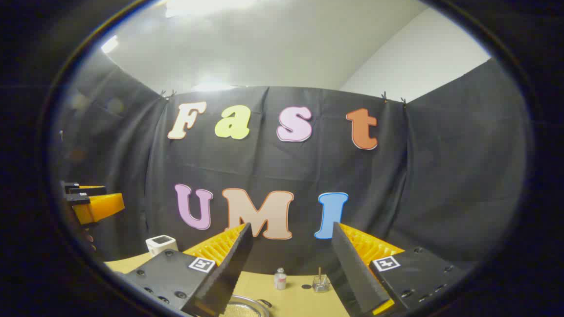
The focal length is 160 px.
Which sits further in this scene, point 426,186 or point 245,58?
point 245,58

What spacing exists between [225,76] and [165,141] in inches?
64.66

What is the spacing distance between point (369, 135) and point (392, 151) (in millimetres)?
184

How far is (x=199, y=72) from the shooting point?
5.609 ft

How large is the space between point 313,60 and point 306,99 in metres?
1.28

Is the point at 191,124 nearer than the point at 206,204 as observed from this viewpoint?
No

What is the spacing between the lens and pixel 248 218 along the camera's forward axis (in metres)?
0.76

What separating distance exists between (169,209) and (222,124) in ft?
2.37

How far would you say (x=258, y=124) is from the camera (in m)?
0.86

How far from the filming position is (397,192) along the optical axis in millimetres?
712

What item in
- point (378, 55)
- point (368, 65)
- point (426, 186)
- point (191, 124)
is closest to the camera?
point (426, 186)

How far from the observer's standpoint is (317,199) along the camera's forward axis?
76.4 centimetres

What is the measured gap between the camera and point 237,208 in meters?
0.77

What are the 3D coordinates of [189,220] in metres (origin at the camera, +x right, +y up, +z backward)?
(-0.569, -0.421, -0.755)

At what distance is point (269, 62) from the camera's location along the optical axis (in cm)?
171.8

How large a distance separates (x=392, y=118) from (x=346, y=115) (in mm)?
339

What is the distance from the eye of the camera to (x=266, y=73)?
6.463ft

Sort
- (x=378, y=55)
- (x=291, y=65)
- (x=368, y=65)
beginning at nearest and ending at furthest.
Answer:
(x=378, y=55)
(x=368, y=65)
(x=291, y=65)

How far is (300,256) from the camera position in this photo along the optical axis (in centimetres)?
71.1

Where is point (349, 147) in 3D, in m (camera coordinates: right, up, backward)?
(0.366, 0.072, -0.802)

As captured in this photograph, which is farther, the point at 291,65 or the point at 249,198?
the point at 291,65

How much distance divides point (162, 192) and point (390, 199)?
1.43 m

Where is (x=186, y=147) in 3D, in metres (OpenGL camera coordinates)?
(-0.604, 0.081, -0.857)
